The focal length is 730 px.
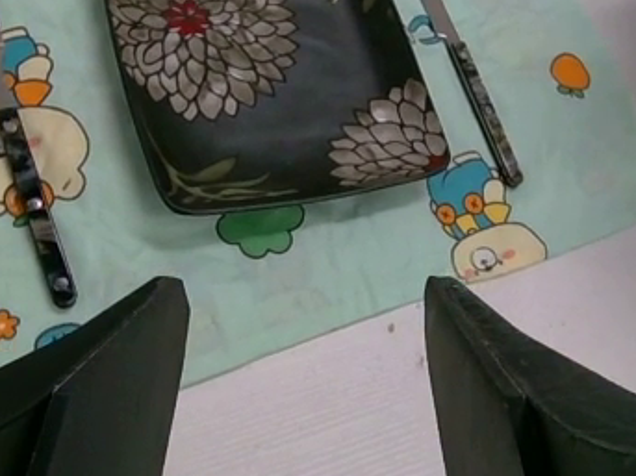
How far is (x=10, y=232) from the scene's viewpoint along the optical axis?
0.383 m

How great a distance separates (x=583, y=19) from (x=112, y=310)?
0.563m

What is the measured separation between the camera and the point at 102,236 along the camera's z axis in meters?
0.398

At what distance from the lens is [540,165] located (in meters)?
0.516

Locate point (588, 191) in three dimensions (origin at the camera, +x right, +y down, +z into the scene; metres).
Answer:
(0.197, -0.034, 0.523)

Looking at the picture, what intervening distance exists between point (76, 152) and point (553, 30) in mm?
379

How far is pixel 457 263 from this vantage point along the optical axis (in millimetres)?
466

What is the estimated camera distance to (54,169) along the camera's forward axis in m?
0.401

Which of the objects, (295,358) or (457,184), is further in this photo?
(457,184)

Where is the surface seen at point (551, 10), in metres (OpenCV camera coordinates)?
(0.190, -0.185, 0.577)

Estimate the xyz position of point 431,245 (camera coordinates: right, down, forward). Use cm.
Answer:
(7.3, 0.5, 46.5)

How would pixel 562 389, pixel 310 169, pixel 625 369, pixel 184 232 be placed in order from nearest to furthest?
pixel 562 389
pixel 184 232
pixel 310 169
pixel 625 369

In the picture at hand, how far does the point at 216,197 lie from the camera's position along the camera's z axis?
16.02 inches

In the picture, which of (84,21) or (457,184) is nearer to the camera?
(84,21)

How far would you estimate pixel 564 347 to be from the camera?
0.473 meters

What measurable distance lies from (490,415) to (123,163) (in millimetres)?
357

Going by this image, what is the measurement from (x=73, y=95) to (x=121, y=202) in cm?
7.1

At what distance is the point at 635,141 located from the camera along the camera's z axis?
55.6 cm

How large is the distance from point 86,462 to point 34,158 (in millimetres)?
340

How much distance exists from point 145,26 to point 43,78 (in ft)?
0.224

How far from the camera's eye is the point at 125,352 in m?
0.108

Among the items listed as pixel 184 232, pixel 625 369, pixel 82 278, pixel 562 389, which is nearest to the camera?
pixel 562 389

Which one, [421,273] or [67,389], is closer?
[67,389]
